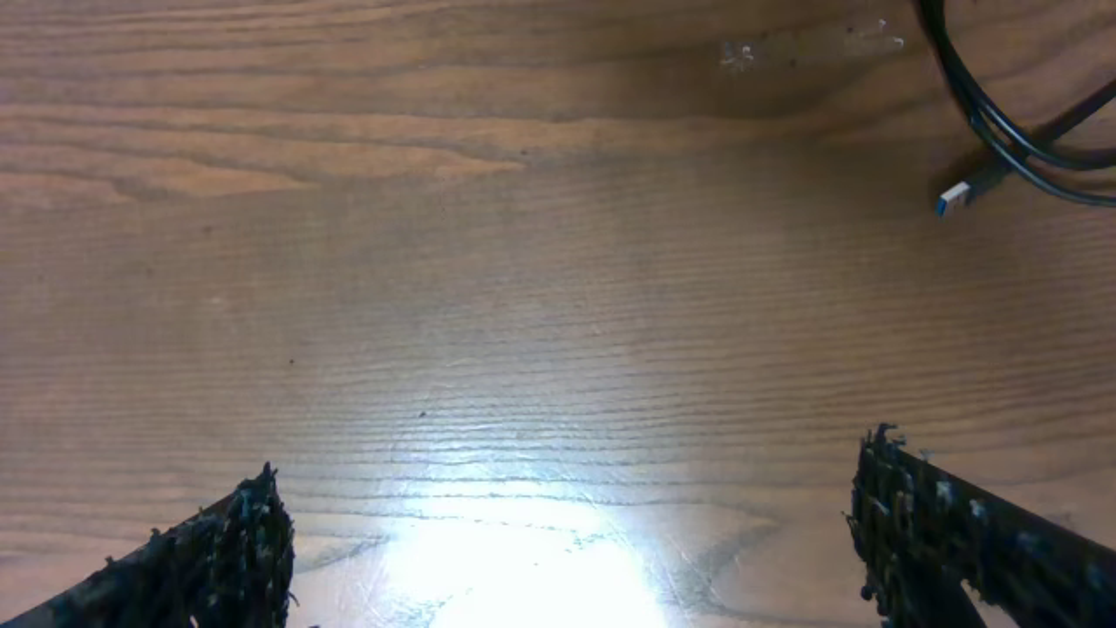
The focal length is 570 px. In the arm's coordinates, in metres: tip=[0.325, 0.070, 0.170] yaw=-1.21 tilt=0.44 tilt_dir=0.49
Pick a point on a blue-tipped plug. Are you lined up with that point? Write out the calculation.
Blue-tipped plug: at (951, 199)
Spot straight below the gripper: (576, 387)
Offset right in the picture: about 0.168 m
Offset up in the picture: about 0.088 m
Picture right, in the arm's axes = (cos(yaw), sin(yaw)) = (cos(-1.21), sin(-1.21)) = (0.353, -0.936)
Picture up, in the arm's axes = (-sin(yaw), cos(yaw)) = (0.936, 0.353)
Move = offset right * picture right + offset up * picture up = 0.168 * (0.353, -0.936) + 0.088 * (0.936, 0.353) = (0.142, -0.126) m
Goal = tip + move = (0.325, 0.070) + (0.142, -0.126) = (0.467, -0.056) m
Length of the move = sqrt(0.142^2 + (-0.126)^2) = 0.190 m
Lined up (within 0.02 m)? 0.190 >= 0.02, so no
